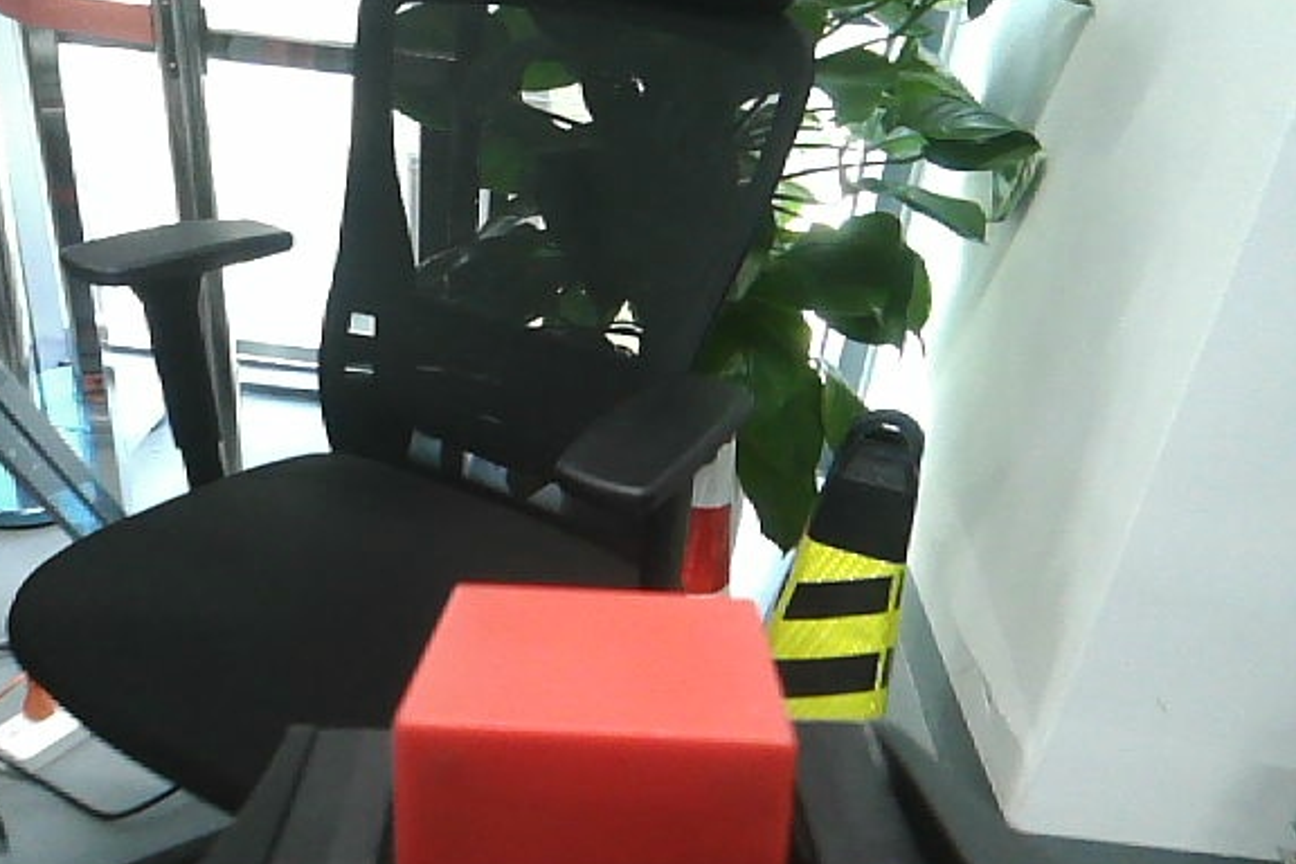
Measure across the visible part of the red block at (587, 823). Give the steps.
True size ~ 3.0 cm
Edge pixels: (393, 812), (789, 835)
Apparent size = sqrt((789 - 393)**2 + (835 - 812)**2) = 397 px
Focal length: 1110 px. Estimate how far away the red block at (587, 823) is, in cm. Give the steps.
Distance = focal length * true size / apparent size = 1110 * 3.0 / 397 = 8.4 cm
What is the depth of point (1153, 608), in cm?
112.5
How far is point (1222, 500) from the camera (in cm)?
105.9
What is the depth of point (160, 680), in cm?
88.6
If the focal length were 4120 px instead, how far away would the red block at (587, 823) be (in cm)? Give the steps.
Distance = focal length * true size / apparent size = 4120 * 3.0 / 397 = 31.1 cm
